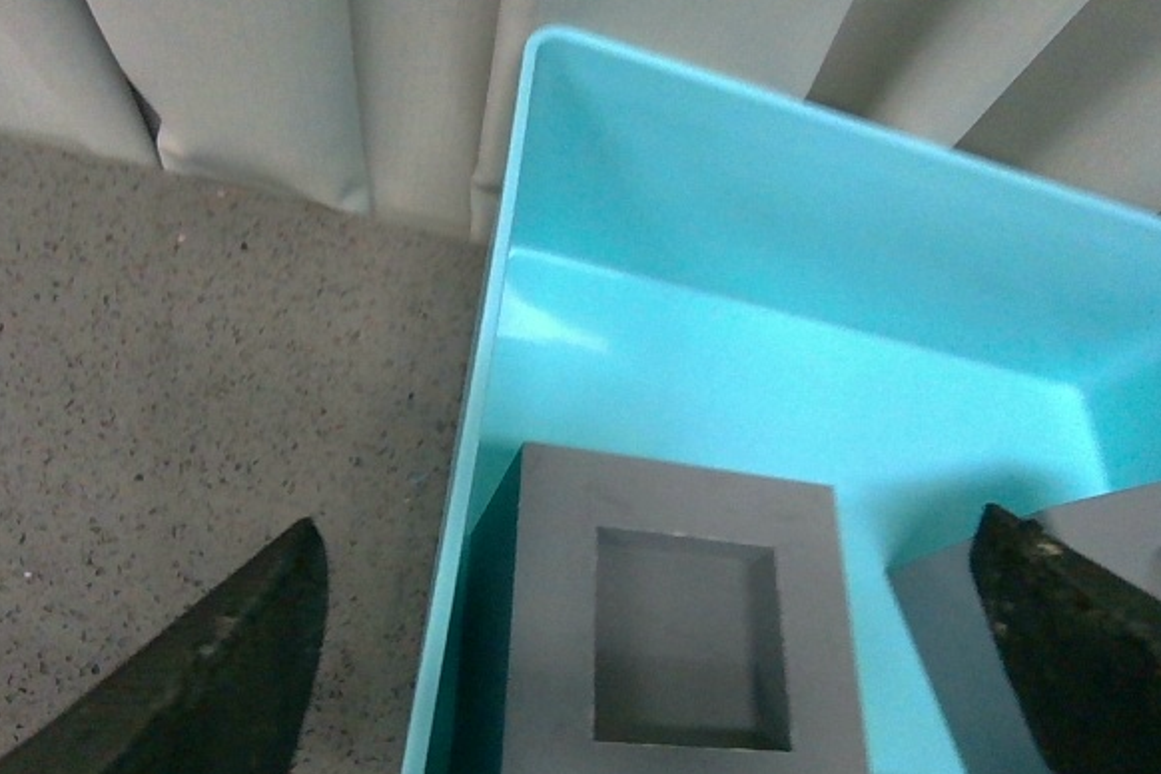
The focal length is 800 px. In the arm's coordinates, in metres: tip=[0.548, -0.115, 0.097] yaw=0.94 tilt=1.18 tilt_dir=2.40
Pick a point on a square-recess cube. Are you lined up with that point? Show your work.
Square-recess cube: pixel (661, 689)
Spot straight below the gripper: (493, 718)
Error right in the image: about 0.042 m
Error up in the image: about 0.012 m
Image right, in the arm's axes = (cos(yaw), sin(yaw)) = (cos(0.94), sin(0.94)) = (0.590, 0.808)
Image up, in the arm's axes = (-sin(yaw), cos(yaw)) = (-0.808, 0.590)
Move = error right * image right + error up * image up = 0.042 * (0.590, 0.808) + 0.012 * (-0.808, 0.590) = (0.015, 0.041) m
New position = tip + move = (0.548, -0.115) + (0.015, 0.041) = (0.563, -0.074) m
Distance to move = sqrt(0.015^2 + 0.041^2) = 0.044 m
Lined up (within 0.02 m)? 0.044 >= 0.02, so no
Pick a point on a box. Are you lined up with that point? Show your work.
Box: pixel (751, 280)
Spot straight below the gripper: (493, 718)
Error right in the image: about 0.108 m
Error up in the image: about 0.199 m
Image right, in the arm's axes = (cos(yaw), sin(yaw)) = (cos(0.94), sin(0.94)) = (0.590, 0.808)
Image up, in the arm's axes = (-sin(yaw), cos(yaw)) = (-0.808, 0.590)
Move = error right * image right + error up * image up = 0.108 * (0.590, 0.808) + 0.199 * (-0.808, 0.590) = (-0.097, 0.205) m
New position = tip + move = (0.548, -0.115) + (-0.097, 0.205) = (0.451, 0.090) m
Distance to move = sqrt((-0.097)^2 + 0.205^2) = 0.227 m
Lined up (within 0.02 m)? 0.227 >= 0.02, so no
